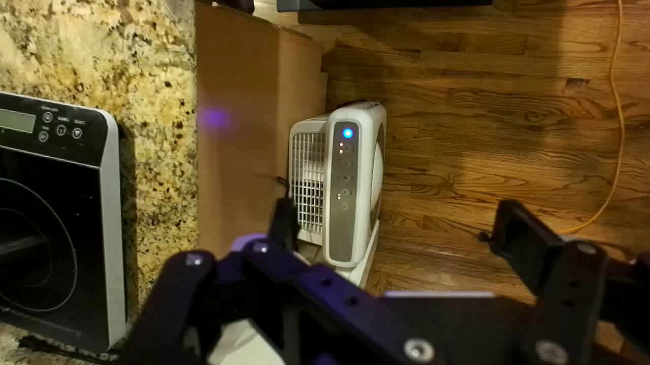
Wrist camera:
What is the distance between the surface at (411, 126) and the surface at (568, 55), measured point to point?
52.3 centimeters
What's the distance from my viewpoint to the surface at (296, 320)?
9.6 centimeters
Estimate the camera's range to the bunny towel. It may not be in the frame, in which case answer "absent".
absent
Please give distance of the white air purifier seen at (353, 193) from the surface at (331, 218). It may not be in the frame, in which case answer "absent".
9.3 centimeters
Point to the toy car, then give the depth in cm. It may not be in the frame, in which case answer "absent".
absent
